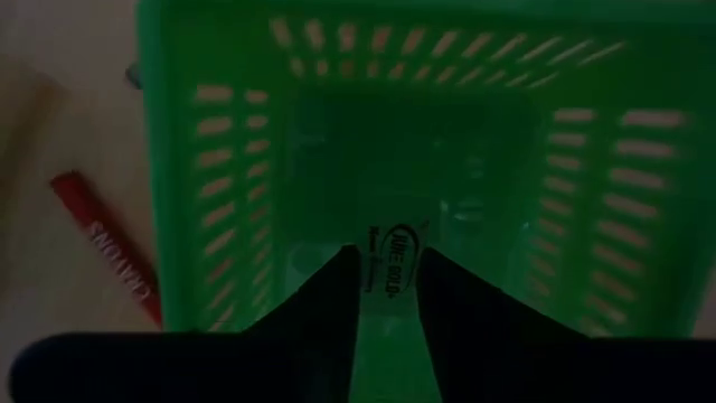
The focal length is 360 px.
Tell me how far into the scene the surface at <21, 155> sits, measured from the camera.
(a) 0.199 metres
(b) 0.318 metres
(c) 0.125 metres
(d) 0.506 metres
(c)
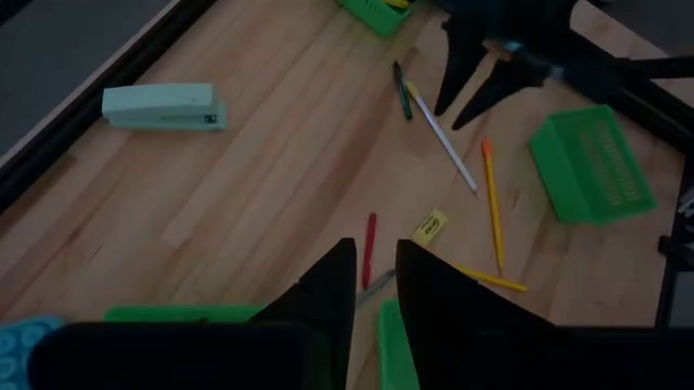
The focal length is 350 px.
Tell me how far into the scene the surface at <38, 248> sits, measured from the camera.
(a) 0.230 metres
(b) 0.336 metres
(b)
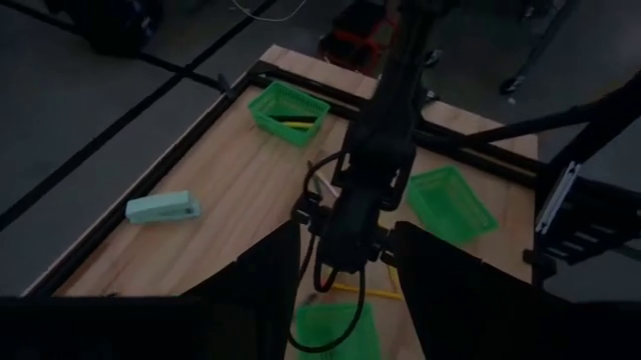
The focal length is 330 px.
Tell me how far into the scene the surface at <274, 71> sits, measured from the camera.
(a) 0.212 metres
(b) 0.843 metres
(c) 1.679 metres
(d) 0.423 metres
(b)
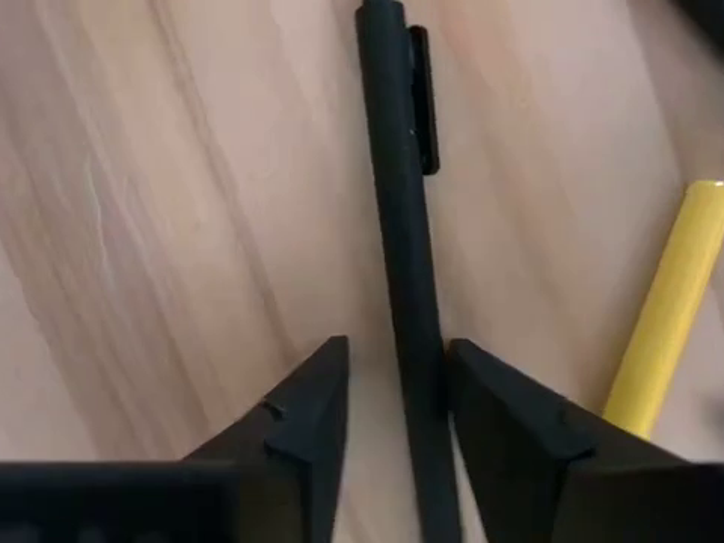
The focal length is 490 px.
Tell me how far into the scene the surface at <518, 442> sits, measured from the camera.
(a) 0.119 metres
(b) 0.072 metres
(b)
